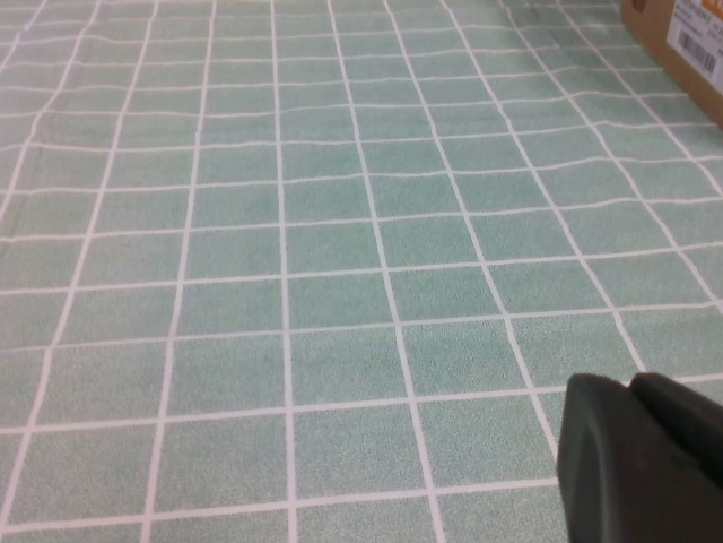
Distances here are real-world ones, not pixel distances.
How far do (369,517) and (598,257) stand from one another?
0.575ft

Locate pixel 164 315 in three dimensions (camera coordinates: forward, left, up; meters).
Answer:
(0.299, 0.084, -0.015)

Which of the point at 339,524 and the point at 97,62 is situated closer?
the point at 339,524

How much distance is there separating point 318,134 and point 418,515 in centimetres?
25.7

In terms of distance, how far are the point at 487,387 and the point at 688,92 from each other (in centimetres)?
30.4

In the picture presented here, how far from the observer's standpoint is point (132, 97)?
447mm

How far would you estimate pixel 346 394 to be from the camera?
266 mm

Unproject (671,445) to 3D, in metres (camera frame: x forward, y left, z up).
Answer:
(0.086, -0.039, -0.020)

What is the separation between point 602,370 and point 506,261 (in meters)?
0.073

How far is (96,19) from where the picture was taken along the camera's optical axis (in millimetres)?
542

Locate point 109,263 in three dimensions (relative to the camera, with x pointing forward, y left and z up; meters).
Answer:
(0.326, 0.118, 0.009)

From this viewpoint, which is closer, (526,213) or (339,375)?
(339,375)

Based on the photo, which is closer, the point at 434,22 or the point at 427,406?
the point at 427,406

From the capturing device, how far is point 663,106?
1.455 feet

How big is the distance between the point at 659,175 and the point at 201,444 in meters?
0.286

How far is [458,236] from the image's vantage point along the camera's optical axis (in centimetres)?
34.1

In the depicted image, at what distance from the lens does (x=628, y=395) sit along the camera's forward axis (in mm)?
101

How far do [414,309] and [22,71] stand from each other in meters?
0.343

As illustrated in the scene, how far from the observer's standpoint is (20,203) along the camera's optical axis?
0.360 meters

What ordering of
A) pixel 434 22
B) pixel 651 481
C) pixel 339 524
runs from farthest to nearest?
1. pixel 434 22
2. pixel 339 524
3. pixel 651 481

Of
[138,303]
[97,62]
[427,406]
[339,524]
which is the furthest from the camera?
[97,62]

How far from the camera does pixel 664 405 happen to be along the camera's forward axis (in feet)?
0.319

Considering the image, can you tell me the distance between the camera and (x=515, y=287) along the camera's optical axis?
312 millimetres
